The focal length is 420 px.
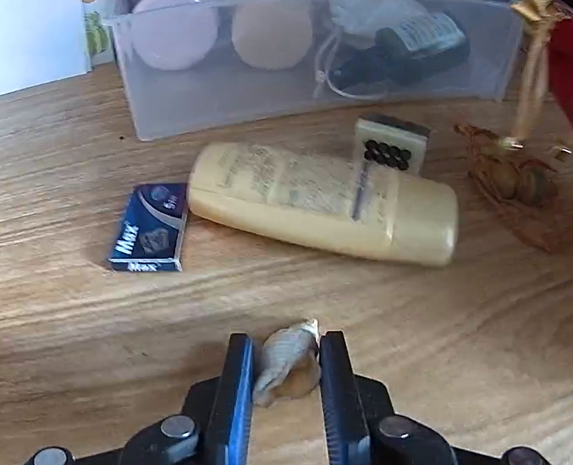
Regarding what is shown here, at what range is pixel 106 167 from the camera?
203 mm

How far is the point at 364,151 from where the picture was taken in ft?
0.652

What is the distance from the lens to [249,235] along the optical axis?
0.171 m

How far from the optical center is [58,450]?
67 millimetres

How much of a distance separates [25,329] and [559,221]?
24.4 cm

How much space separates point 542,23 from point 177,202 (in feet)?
0.563

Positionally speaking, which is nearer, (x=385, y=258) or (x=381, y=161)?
(x=385, y=258)

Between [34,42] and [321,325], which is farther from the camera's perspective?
[34,42]

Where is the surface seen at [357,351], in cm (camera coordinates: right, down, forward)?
(2.3, 3.9, 13.4)

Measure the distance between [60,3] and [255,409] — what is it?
1.017ft

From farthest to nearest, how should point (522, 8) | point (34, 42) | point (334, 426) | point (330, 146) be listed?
point (34, 42) > point (330, 146) > point (522, 8) > point (334, 426)

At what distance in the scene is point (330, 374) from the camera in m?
0.099

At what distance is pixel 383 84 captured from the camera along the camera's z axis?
243mm

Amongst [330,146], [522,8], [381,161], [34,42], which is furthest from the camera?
[34,42]

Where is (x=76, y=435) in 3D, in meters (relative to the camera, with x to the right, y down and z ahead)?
(-0.065, 0.062, 0.108)

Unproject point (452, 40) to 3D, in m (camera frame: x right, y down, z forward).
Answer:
(0.102, -0.120, 0.229)

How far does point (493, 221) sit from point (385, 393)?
12.2cm

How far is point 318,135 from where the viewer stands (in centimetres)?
22.6

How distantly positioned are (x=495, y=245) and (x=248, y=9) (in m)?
0.157

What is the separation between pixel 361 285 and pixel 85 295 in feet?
0.342

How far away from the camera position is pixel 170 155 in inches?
8.32

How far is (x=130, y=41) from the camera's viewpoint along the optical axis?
0.174m
